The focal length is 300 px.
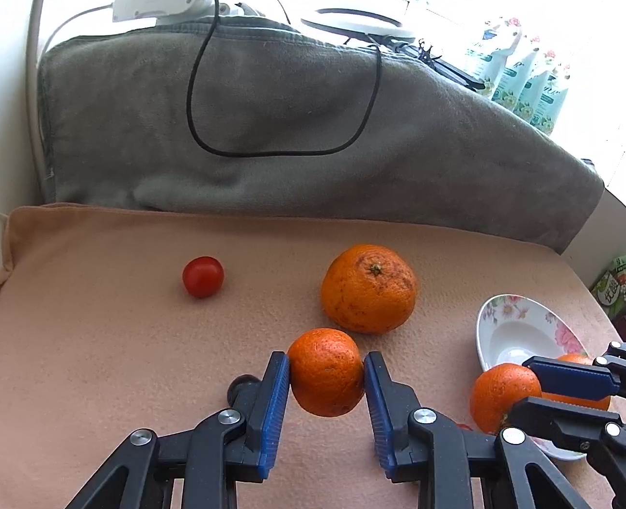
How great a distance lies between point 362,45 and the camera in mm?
412

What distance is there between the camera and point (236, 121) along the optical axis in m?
0.23

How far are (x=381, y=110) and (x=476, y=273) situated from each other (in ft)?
0.71

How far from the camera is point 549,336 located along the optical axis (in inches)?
9.19

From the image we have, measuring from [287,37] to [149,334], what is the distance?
0.25 m

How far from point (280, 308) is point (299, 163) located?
0.434 ft

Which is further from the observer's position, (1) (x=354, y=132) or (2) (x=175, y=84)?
(1) (x=354, y=132)

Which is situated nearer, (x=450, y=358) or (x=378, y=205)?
(x=450, y=358)

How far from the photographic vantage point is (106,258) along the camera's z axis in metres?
0.23

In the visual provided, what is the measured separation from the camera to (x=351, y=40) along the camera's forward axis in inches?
16.58

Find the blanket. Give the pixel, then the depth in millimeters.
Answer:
(90, 398), 134 millimeters

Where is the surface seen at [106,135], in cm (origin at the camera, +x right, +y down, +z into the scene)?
(-20.0, -12.1, 22.3)

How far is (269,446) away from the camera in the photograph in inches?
2.75

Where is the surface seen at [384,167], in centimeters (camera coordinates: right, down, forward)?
(6.8, -8.5, 27.4)

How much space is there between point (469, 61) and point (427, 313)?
18.73 inches

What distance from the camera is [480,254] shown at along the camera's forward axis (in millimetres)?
348

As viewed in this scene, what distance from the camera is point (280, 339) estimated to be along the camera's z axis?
206 mm

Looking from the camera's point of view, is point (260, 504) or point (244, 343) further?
point (244, 343)
